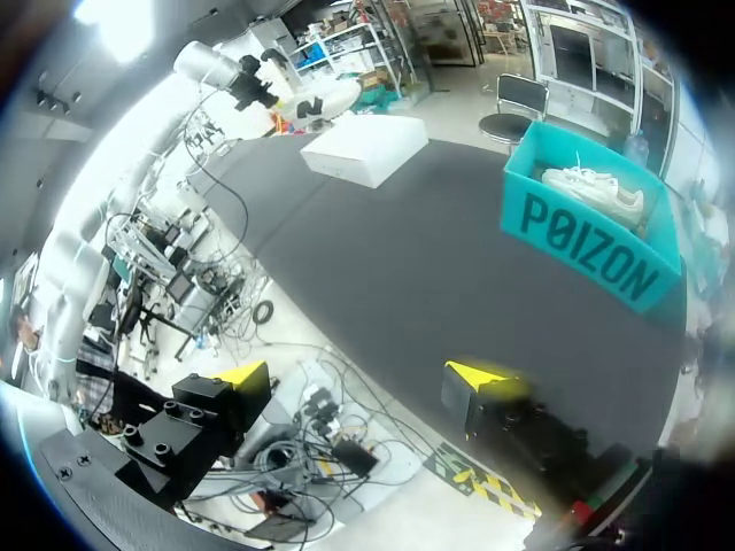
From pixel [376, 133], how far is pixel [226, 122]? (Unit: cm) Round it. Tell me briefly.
~440 cm

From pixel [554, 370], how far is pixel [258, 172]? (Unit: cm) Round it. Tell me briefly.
~144 cm

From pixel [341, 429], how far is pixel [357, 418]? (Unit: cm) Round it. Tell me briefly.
~10 cm

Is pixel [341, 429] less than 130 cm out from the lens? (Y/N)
Y

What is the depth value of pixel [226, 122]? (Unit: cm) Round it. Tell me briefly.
It's 333 cm away.

